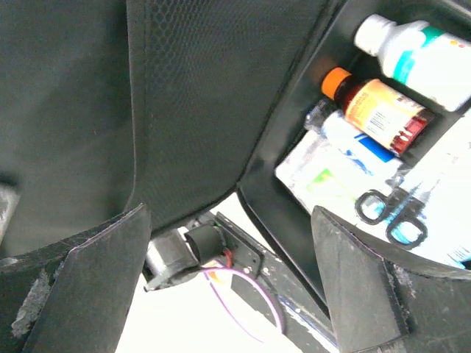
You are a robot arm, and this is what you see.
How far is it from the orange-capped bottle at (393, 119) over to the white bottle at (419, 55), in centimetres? 5.1 centimetres
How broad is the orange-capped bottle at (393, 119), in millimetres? 42 millimetres
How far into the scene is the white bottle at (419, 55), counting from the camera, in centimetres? 21.6 centimetres
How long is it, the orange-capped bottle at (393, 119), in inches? 4.0 inches
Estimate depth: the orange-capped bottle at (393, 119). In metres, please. 0.240 metres
